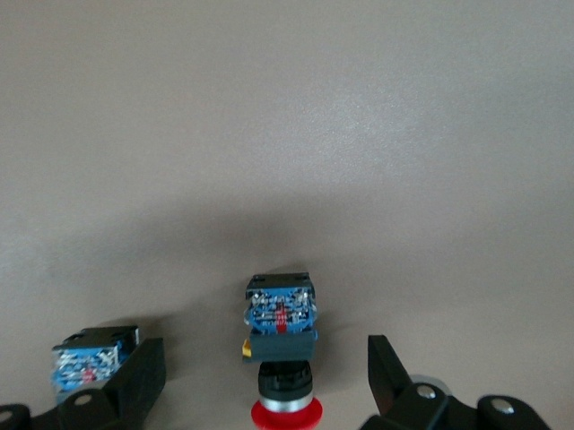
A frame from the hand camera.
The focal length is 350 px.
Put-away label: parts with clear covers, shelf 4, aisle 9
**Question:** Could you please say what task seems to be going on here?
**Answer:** Picking up small electrical parts

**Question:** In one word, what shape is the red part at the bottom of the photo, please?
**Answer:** Round

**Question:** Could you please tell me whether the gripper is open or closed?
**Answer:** The gripper is open.

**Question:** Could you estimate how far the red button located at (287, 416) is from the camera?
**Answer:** 180 mm

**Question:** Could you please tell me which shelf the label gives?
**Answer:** Shelf 4

